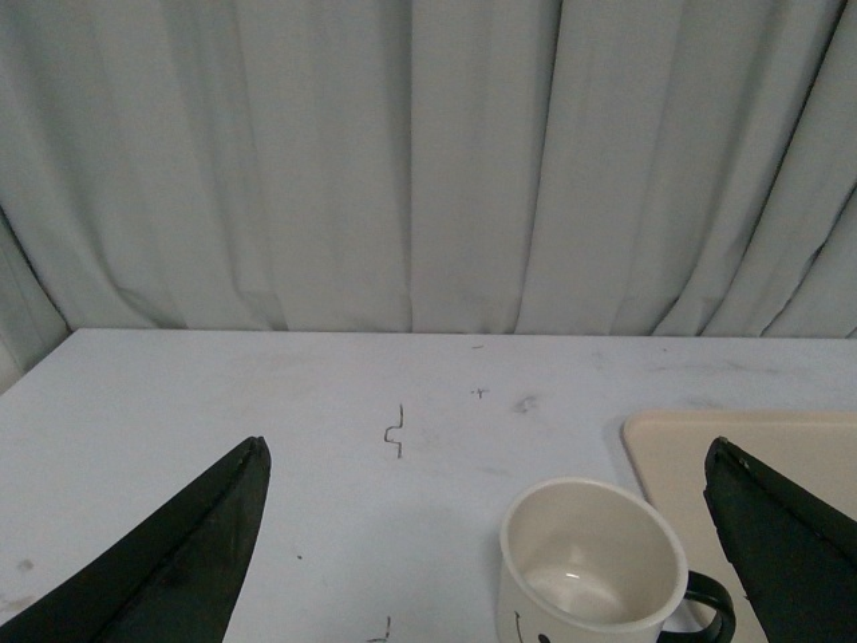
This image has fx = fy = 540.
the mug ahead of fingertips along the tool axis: 5.8 inches
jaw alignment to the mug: 3.9 inches to the right, 9.6 inches down
